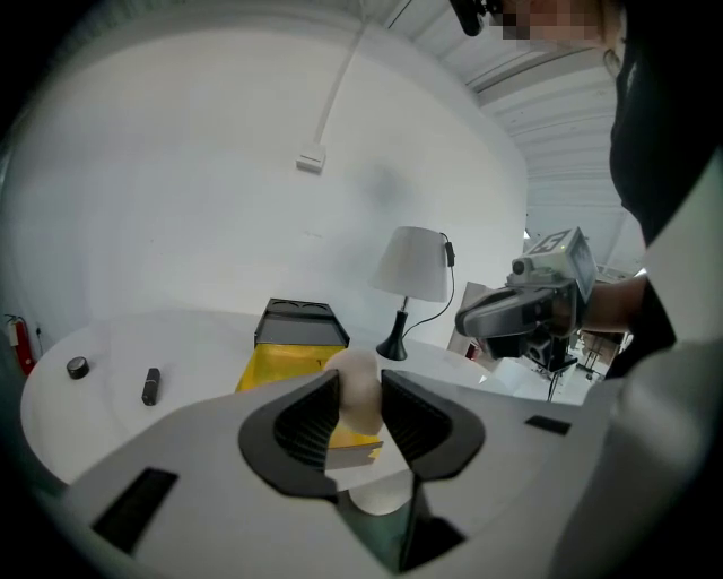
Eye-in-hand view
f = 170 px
Find the real distance, not the image one, between pixel <259, 231> and pixel <452, 155>. No need to be exact. Around 1.05 m
Estimate how far from the lens pixel <314, 335> is. No need to be exact. Around 0.40 m
In this picture, how far from the camera is pixel <459, 179>? No need to be exact. Around 0.79 m
pixel <452, 155> vs pixel <471, 368>, which is further away Pixel <452, 155>
Could you estimate how far pixel <373, 160> is from the camera? No need to be exact. Around 0.60 m
